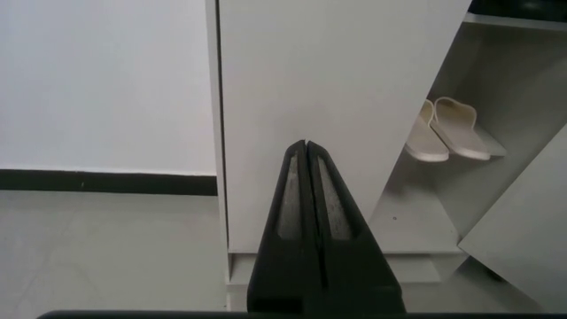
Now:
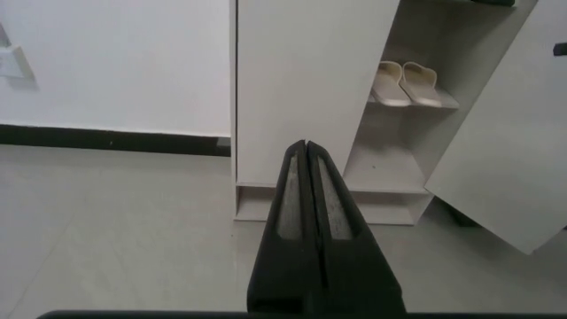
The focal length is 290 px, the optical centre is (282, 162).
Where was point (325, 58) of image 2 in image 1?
[343, 113]
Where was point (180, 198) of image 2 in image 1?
[161, 256]
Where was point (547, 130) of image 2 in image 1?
out of view
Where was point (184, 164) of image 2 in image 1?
[168, 208]
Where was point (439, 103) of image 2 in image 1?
[487, 155]
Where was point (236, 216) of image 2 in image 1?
[230, 282]
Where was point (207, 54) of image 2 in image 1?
[191, 84]
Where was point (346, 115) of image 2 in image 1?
[368, 178]
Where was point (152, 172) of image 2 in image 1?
[130, 220]
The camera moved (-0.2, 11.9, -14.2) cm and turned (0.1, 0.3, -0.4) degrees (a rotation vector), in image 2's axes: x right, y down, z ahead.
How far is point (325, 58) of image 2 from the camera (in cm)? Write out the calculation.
In image 1: (343, 113)
Lens distortion: small
With the camera's turn undone = (343, 113) rotated by (-0.1, -0.3, 0.4) degrees = (342, 114)
Disparity in y = 114 - 58 = 56 px
Pixels from centre = 114 - 162 = -48 px
Depth = (focal length × move down - pixels from centre × move ahead) / disparity = (290 × 11.9 - (-48) × (-14.2)) / 56 = (3451 - 681.6) / 56 = 2769.4 / 56 = 49.5 cm
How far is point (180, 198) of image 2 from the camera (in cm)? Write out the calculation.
In image 1: (161, 256)
Lens distortion: small
With the camera's turn undone = (161, 256) rotated by (-0.1, -0.3, 0.4) degrees = (158, 256)
Disparity in y = 256 - 198 = 58 px
Pixels from centre = 256 - 162 = 94 px
Depth = (focal length × move down - pixels from centre × move ahead) / disparity = (290 × 11.9 - 94 × (-14.2)) / 58 = (3451 - (-1334.8)) / 58 = 4785.8 / 58 = 82.5 cm
